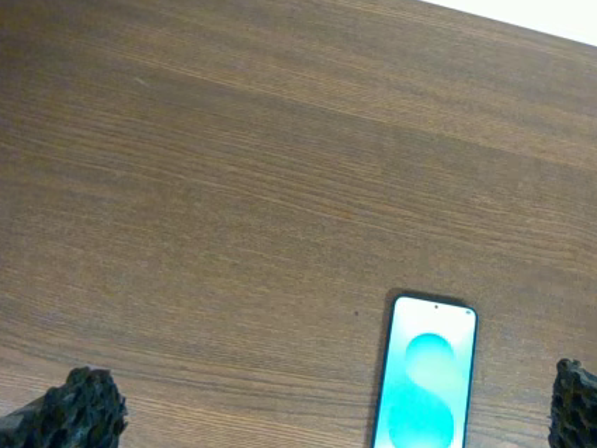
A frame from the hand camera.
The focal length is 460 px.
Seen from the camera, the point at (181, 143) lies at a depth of 422 mm.
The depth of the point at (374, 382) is 375 mm.
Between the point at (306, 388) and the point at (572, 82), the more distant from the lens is the point at (572, 82).
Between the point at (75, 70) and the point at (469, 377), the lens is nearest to the point at (469, 377).
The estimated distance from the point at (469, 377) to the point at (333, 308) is 130 mm.
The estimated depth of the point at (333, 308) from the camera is 390 mm.
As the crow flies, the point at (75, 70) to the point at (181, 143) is 121 mm.
